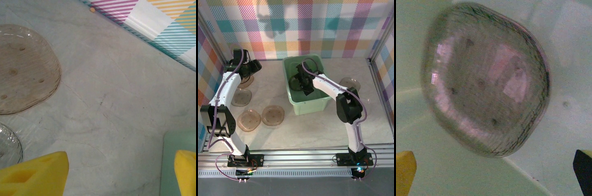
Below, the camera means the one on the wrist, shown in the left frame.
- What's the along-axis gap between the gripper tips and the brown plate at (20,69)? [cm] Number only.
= 20.3
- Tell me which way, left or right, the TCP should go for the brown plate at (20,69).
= left
